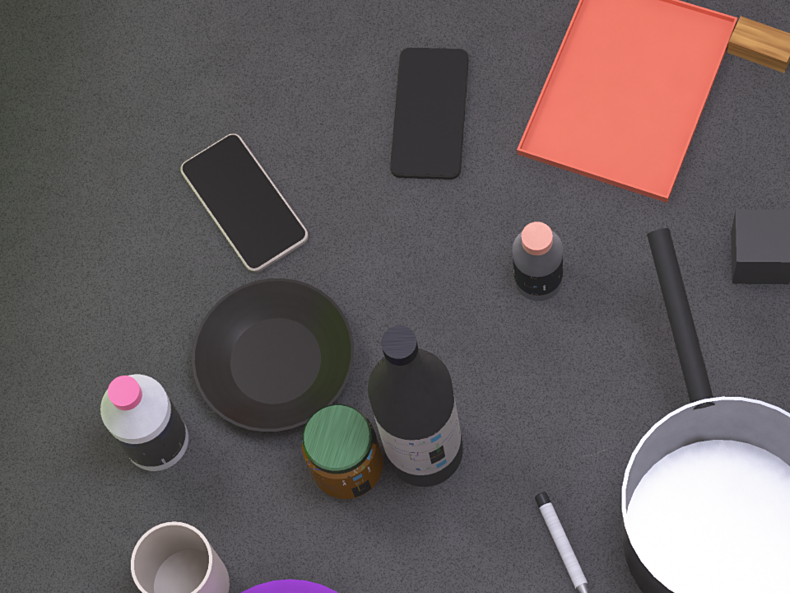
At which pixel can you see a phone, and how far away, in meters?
(429,114), 1.967 meters

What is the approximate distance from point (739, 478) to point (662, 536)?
9.5 cm

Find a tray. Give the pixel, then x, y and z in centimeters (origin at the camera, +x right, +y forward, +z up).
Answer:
(628, 91), at (24.7, 196.2, 21.7)

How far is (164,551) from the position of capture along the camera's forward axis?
1791 mm

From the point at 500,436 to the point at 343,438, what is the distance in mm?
175

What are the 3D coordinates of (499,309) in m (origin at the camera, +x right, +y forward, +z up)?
(0.107, 1.885, -0.013)

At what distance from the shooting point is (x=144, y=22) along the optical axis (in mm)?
2050

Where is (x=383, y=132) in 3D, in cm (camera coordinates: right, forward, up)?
(-1.3, 197.3, 17.5)

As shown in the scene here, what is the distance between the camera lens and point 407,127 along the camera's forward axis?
1963 mm

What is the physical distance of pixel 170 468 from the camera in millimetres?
1851

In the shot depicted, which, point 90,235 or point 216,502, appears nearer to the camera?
point 216,502

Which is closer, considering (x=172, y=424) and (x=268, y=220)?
(x=172, y=424)

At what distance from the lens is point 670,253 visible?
174.0 centimetres

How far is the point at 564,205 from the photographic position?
192.2 cm

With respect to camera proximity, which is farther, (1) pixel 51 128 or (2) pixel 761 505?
(1) pixel 51 128

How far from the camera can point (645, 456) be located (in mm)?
1749

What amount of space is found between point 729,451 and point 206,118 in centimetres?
66.0

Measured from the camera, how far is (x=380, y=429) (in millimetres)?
1706

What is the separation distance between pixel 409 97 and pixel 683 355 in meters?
0.45
